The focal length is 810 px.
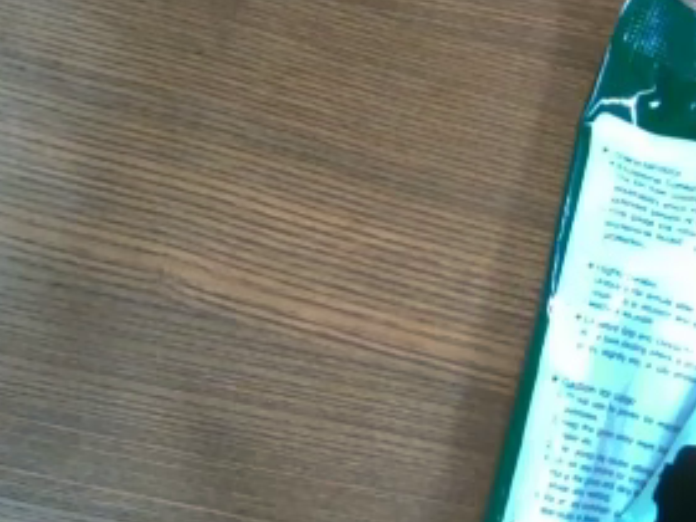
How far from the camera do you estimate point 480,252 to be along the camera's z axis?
25.0cm

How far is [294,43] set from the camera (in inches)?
9.55

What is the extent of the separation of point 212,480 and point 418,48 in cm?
14.3

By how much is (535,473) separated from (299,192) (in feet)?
0.337

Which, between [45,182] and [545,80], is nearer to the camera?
[45,182]

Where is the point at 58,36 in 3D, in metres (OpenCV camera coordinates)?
(-0.087, -0.068, 0.231)

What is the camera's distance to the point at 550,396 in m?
0.237

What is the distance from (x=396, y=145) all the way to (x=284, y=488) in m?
0.107

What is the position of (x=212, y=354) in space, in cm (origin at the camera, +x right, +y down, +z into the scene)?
(-4.0, 2.7, 23.7)

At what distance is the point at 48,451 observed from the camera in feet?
0.751

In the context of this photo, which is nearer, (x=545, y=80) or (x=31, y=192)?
(x=31, y=192)

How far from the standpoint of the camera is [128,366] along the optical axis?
0.233 metres

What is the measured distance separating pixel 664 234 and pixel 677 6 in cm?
7.0

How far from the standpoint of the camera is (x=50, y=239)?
230 millimetres

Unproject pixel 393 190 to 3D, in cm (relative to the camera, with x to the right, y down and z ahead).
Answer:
(1.3, -2.2, 24.6)

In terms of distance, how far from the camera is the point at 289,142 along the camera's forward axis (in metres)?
0.242

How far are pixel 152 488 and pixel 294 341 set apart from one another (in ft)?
0.194

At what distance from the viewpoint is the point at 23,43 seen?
229mm

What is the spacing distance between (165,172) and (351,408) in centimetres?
8.9

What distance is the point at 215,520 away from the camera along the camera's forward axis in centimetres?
23.6
